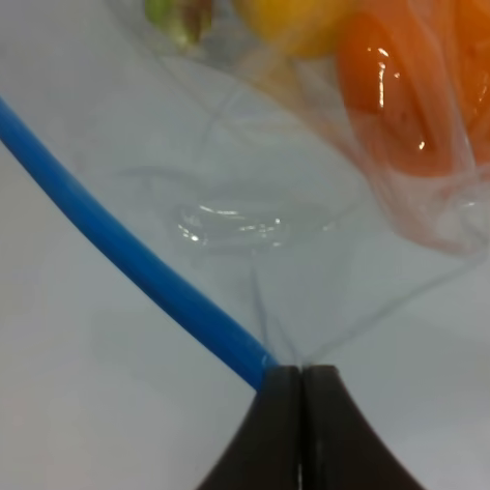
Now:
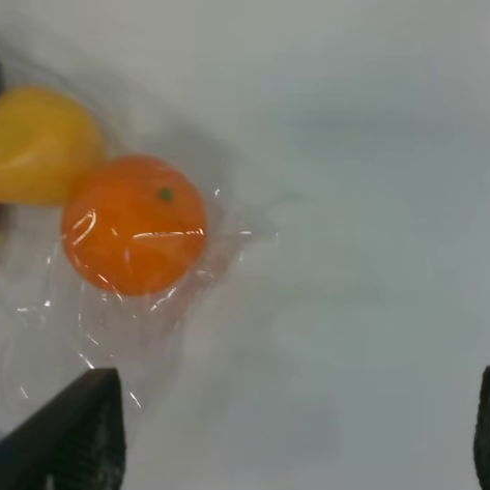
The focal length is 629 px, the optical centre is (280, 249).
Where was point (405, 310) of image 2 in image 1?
out of view
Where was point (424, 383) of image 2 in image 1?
out of view
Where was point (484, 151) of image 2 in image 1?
out of view
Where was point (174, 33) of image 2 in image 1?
out of view
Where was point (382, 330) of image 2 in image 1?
out of view
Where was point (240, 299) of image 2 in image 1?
out of view
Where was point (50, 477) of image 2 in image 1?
on the gripper
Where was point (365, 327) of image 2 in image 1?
out of view
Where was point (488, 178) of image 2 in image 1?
out of view
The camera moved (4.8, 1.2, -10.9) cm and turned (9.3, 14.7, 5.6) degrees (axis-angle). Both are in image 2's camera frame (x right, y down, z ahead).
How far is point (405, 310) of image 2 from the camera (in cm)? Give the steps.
Same point in image 1: out of view, so can't triangulate
Depth by eye ≈ 35.6 cm
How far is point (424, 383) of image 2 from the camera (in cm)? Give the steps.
Same point in image 1: out of view, so can't triangulate
Depth by eye ≈ 34.1 cm
